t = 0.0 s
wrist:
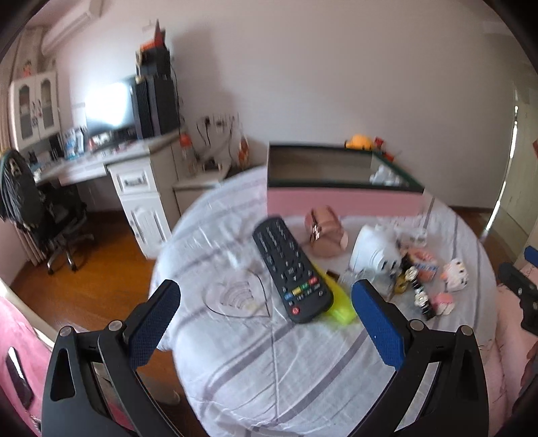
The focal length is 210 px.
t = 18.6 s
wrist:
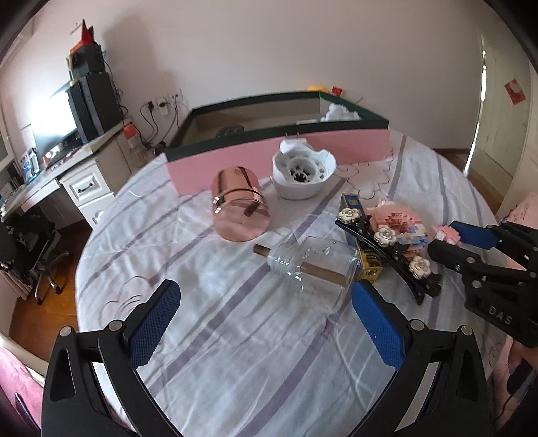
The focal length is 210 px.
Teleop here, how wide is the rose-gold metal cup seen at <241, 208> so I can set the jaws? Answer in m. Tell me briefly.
Around 0.040 m, I'd say.

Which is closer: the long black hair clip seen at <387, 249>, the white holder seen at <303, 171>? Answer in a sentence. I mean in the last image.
It's the long black hair clip.

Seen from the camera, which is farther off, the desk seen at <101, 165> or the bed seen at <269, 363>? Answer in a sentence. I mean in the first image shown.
I think the desk.

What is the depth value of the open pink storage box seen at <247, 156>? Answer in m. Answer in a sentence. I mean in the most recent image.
The camera is 0.215 m from the open pink storage box seen at <247, 156>.

